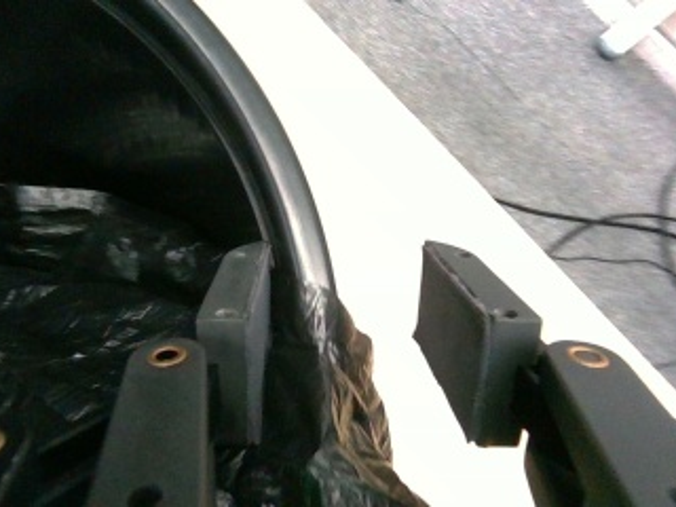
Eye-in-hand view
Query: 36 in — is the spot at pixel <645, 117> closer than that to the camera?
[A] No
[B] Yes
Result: A
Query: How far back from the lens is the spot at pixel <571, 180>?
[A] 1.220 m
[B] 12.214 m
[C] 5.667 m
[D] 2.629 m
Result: A
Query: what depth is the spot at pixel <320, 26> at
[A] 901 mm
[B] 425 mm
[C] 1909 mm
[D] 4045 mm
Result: B
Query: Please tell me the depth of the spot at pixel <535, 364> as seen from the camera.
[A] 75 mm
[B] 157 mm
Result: A
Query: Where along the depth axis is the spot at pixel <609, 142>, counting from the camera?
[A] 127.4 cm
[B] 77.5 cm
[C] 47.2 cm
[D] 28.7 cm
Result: A
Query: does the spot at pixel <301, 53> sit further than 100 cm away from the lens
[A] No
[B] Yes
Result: A
